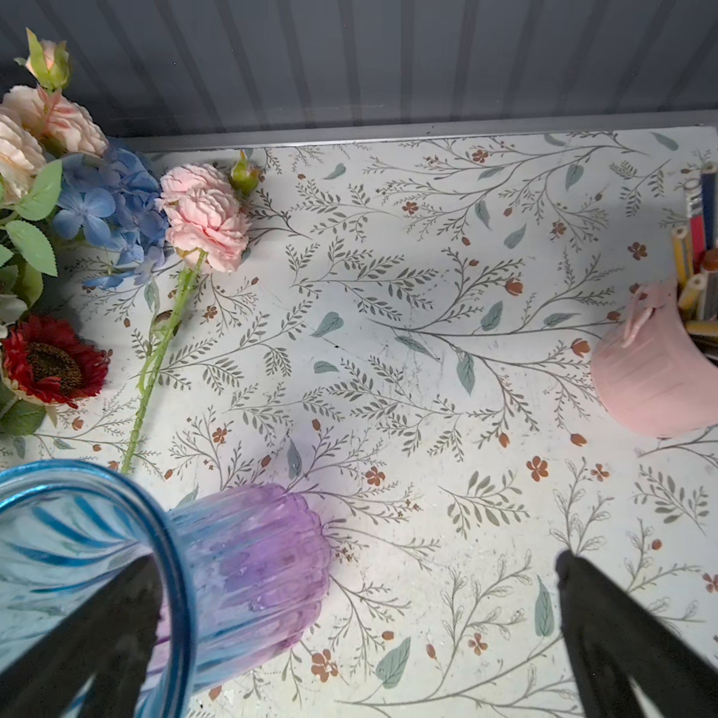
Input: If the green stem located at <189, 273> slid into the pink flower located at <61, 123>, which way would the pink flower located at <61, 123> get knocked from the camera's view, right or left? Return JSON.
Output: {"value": "left"}
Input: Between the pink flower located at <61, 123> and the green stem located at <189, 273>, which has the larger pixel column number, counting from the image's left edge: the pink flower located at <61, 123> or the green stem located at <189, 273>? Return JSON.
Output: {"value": "the green stem"}
